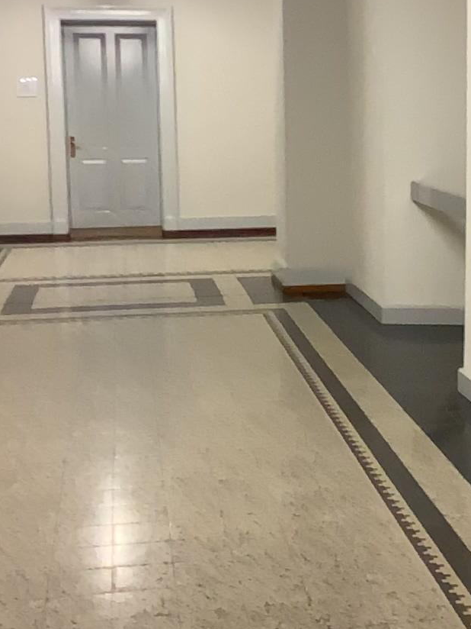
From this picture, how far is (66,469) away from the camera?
5.08m

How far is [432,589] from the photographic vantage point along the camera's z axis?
3.84 meters

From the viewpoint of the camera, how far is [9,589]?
3.95 metres

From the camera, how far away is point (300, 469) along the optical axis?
500cm
